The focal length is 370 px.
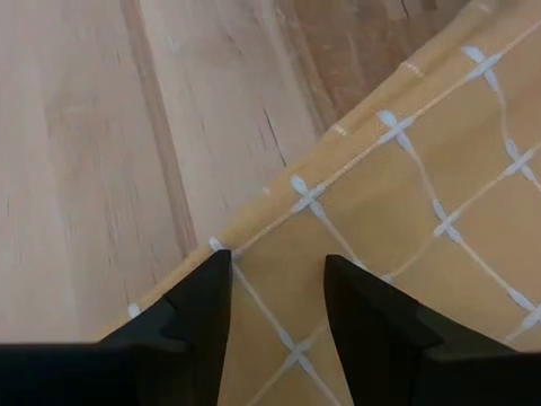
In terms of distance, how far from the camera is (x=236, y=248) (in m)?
0.12

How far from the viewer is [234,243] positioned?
117mm

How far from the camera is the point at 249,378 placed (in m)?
0.11

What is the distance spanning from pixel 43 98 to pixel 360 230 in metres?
0.12

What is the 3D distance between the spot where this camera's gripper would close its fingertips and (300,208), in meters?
0.02

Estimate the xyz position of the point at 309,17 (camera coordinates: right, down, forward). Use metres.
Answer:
(0.014, -0.067, 0.133)

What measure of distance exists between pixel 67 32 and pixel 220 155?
0.08m

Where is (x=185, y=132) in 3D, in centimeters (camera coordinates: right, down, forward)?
(-3.0, -2.4, 12.5)

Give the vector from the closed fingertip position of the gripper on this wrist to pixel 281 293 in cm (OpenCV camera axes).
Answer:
(0.0, 1.0, 0.7)

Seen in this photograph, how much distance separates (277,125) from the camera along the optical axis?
125 mm

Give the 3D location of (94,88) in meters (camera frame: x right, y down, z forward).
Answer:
(-0.065, -0.042, 0.129)

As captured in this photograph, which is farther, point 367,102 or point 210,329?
point 367,102

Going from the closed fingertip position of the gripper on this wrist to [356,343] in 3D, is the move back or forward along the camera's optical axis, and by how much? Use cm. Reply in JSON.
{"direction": "back", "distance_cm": 2.6}

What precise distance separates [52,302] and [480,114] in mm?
154

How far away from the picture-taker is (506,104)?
12.5 cm

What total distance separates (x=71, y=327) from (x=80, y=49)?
0.10 metres

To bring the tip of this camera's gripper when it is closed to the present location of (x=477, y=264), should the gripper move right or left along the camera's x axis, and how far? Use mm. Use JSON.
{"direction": "right", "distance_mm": 62}

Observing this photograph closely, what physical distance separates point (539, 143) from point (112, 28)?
0.16 metres

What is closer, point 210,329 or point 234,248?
point 210,329

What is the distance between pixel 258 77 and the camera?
0.422 feet

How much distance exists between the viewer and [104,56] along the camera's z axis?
0.13 metres

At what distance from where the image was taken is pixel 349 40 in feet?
0.43

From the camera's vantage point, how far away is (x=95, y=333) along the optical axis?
4.43 inches

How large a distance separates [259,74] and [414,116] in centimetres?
5.4
